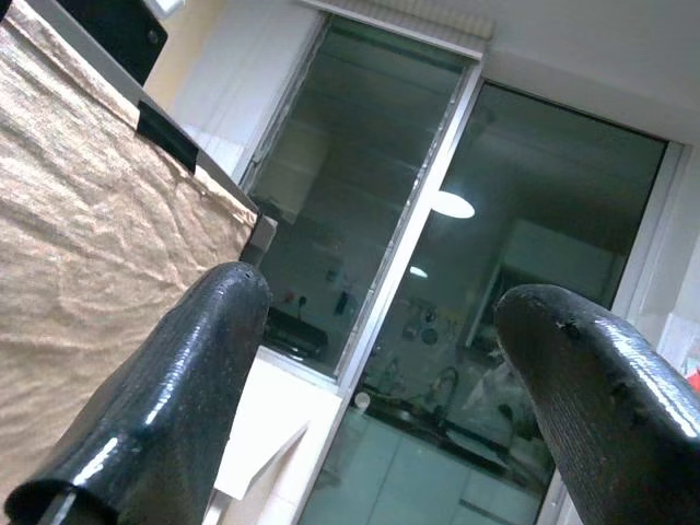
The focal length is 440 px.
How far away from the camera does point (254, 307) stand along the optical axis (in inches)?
3.62

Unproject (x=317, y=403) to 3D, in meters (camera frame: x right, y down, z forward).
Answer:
(-0.061, 0.328, 1.050)

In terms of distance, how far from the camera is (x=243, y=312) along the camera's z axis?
0.279ft

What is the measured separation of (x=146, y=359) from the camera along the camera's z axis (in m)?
0.063

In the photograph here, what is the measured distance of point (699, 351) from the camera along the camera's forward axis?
3.213ft

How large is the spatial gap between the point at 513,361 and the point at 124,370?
0.077 meters

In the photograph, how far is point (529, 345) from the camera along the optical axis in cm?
8.9

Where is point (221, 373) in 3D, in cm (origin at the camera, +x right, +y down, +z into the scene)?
(-2.0, 1.8, 7.3)

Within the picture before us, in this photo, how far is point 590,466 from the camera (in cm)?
7.1

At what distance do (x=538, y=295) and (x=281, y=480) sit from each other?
1066mm

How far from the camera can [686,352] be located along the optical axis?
0.987 metres

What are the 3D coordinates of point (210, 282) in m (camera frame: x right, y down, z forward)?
(-0.025, 0.004, 0.083)

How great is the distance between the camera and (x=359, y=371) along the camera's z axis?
1122 millimetres

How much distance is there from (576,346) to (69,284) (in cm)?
27.6

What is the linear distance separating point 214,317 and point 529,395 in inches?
2.57

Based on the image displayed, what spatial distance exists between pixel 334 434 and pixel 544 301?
119.6 cm

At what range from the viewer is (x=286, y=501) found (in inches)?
40.24

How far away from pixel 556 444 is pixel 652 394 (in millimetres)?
26
